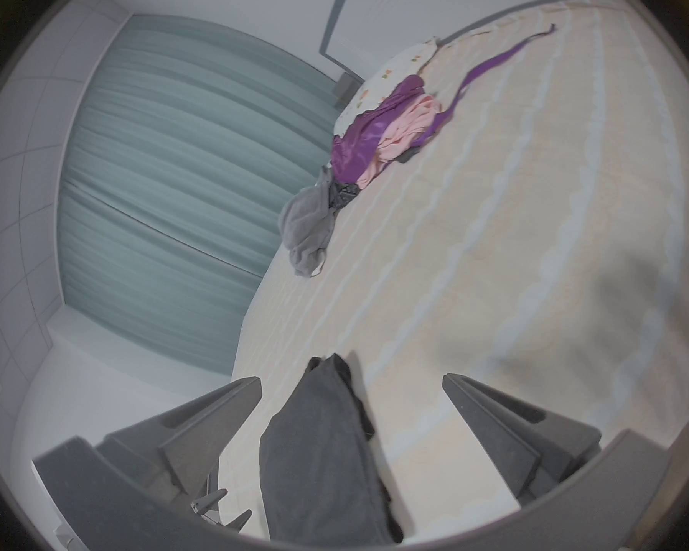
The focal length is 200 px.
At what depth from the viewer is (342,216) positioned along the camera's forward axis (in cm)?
47.0

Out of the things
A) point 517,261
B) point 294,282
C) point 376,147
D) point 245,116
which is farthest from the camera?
point 245,116

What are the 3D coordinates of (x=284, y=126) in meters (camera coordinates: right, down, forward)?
(-0.443, -1.090, 1.227)

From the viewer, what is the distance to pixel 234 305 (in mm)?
1779

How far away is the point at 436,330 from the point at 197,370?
9.687ft

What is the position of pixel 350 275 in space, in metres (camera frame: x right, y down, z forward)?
(0.009, 0.000, 0.315)

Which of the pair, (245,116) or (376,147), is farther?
(245,116)

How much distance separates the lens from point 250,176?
133.0cm

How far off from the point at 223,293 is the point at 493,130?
204.5 centimetres

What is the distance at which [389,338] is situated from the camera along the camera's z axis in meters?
0.193

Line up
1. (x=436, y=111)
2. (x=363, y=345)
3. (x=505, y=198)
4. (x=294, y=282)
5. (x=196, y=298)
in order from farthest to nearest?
1. (x=196, y=298)
2. (x=294, y=282)
3. (x=436, y=111)
4. (x=363, y=345)
5. (x=505, y=198)

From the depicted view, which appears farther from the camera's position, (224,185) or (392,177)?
(224,185)

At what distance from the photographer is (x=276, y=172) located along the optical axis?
4.497 feet

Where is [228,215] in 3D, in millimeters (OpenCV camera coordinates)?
(-917, -478, 1418)

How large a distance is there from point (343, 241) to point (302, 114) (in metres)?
1.426

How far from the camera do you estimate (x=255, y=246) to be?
1.596 meters

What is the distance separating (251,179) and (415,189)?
1479 millimetres

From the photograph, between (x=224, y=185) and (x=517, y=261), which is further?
(x=224, y=185)

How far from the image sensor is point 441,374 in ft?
0.432

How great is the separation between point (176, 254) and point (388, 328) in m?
1.942

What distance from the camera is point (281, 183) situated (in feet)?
4.650

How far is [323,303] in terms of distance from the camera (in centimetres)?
35.6

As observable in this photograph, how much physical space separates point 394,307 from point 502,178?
0.170 metres
